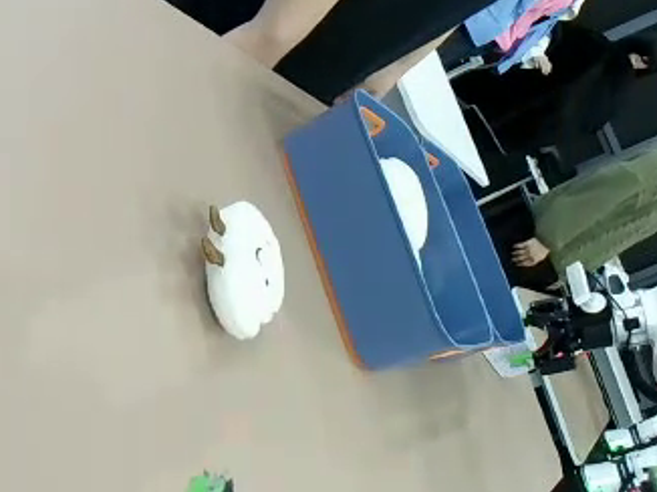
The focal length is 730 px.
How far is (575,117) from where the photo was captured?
3.555 m

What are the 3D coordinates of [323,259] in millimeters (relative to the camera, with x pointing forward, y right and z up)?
(708, -5, -12)

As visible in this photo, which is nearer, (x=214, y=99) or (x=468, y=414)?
(x=214, y=99)

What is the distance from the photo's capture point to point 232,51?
730mm

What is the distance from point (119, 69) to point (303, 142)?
0.243 m

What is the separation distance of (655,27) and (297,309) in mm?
4819

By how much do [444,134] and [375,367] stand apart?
1.178m

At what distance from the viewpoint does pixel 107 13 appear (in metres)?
0.546

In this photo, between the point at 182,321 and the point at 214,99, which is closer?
the point at 182,321

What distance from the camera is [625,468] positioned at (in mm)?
2271

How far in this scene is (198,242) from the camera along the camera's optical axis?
1.752ft

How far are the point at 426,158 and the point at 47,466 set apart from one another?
2.084 feet

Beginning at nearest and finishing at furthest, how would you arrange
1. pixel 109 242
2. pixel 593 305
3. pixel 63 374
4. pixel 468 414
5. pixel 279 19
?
pixel 63 374, pixel 109 242, pixel 279 19, pixel 468 414, pixel 593 305

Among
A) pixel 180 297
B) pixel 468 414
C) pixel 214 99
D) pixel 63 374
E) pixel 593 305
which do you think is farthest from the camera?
pixel 593 305

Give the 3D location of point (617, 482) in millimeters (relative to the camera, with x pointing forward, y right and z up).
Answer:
(2193, 943, -784)

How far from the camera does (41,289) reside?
0.376 meters

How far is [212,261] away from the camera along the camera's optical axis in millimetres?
497

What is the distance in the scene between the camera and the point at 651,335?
101.9 cm

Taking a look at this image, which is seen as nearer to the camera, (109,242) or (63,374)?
(63,374)

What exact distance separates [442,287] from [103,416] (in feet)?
1.751

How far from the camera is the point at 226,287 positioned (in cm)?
49.1

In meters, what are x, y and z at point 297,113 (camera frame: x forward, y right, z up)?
(0.821, -0.037, 0.149)

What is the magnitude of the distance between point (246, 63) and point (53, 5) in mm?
289
